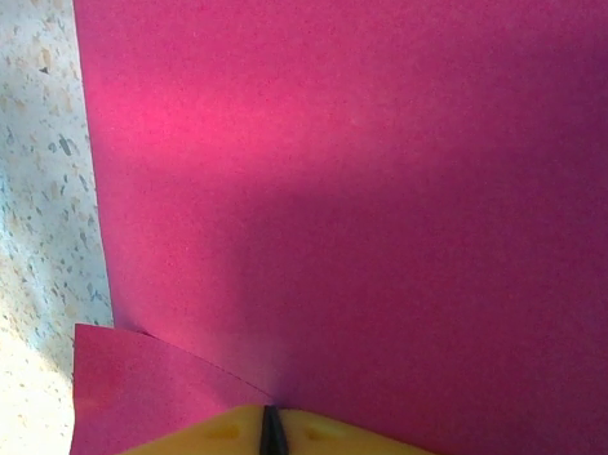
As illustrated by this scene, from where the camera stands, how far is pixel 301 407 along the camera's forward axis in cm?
8.5

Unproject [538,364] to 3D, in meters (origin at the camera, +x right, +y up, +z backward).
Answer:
(0.027, -0.016, -0.059)

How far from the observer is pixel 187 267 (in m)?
0.092

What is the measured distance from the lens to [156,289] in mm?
101

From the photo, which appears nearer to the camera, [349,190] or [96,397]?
[349,190]

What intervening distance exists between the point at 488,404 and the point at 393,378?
0.013 m

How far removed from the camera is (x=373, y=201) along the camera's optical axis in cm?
6.5

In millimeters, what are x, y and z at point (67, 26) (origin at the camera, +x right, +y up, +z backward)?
(-45, 39, -94)

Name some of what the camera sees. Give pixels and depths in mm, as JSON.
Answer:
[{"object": "paper", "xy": [369, 160], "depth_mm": 63}]

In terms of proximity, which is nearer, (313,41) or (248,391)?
(313,41)

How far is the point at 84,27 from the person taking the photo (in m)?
0.091

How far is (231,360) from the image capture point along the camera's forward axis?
0.093m

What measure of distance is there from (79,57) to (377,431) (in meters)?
0.086

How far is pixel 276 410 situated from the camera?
0.274ft

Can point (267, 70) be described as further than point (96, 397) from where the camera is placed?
No

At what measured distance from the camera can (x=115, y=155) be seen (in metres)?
0.096

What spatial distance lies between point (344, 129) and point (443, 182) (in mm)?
14

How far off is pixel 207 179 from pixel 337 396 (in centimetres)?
4.0
